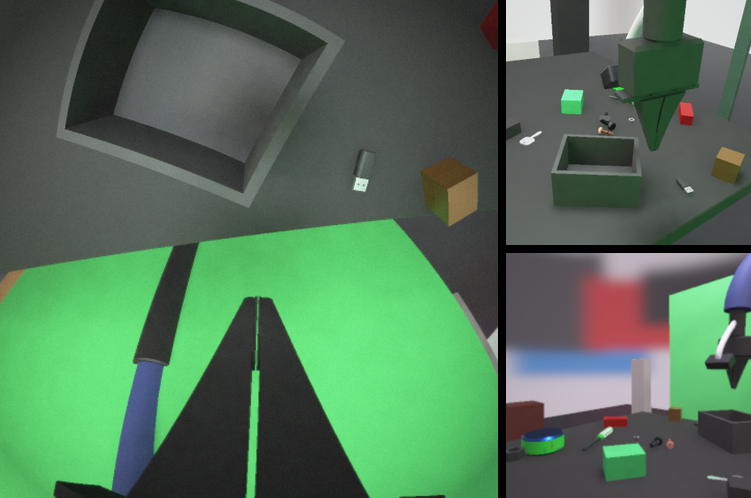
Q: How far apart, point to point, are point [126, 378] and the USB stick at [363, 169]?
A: Roughly 0.458 m in a straight line.
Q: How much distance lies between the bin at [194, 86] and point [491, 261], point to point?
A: About 2.900 m.
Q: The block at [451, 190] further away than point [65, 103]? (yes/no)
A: Yes
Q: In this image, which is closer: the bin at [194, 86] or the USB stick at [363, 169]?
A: The bin is the nearer one.
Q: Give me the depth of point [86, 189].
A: Approximately 0.180 m.
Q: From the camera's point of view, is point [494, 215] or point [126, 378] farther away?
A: Point [494, 215] lies farther out.
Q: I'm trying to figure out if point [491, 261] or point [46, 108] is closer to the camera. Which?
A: Point [46, 108], it seems.
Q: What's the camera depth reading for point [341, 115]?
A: Somewhere near 0.147 m.
